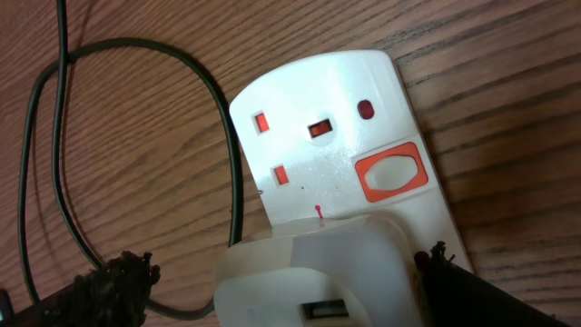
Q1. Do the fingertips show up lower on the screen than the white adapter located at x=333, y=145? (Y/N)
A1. Y

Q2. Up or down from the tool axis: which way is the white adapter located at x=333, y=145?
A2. up

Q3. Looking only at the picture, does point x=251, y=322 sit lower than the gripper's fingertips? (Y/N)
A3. Y

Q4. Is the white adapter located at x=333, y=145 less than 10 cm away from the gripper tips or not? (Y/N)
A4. Y

